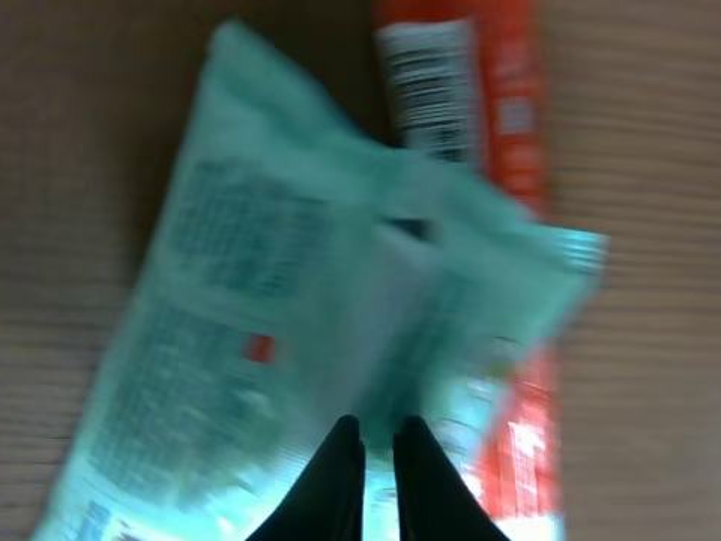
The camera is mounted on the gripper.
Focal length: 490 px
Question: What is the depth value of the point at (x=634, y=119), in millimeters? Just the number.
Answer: 117

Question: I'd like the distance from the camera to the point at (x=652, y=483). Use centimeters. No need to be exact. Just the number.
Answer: 14

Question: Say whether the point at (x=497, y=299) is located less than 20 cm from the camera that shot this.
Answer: yes

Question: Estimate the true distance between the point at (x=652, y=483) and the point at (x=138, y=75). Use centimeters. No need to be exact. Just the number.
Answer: 17

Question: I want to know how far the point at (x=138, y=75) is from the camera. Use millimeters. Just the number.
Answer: 98

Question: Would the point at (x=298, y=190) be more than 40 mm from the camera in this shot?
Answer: yes

